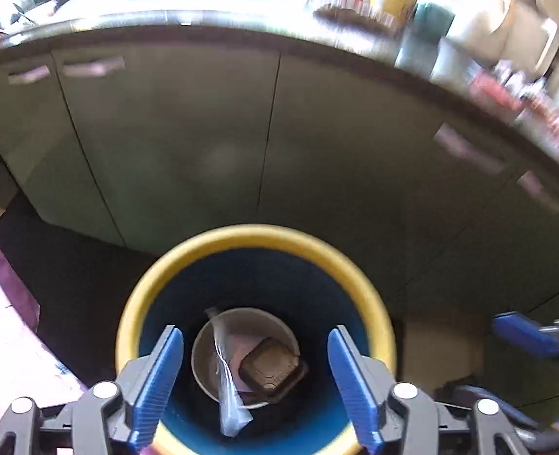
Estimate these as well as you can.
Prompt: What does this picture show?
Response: It shows a gripper's view of a round blue container with a yellow rim and some discarded-looking items in it, next to dark cabinets.

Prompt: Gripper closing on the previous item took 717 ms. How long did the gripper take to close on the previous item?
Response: 717 ms

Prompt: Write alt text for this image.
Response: Blue gripper fingers over a yellow-rimmed blue container with a few items inside, in front of dark cabinets.

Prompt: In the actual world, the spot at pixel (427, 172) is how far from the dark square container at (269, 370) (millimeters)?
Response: I'd say 381 millimetres.

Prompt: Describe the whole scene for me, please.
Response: A wrist or gripper camera looks down into a round, dark blue container with a yellow rim, which holds a white round item, a dark squarish item and a pale, translucent strip. Two blue gripper fingers reach in from the bottom of the frame. Behind are dark cabinet fronts with pale handles under a cluttered, blurry countertop.

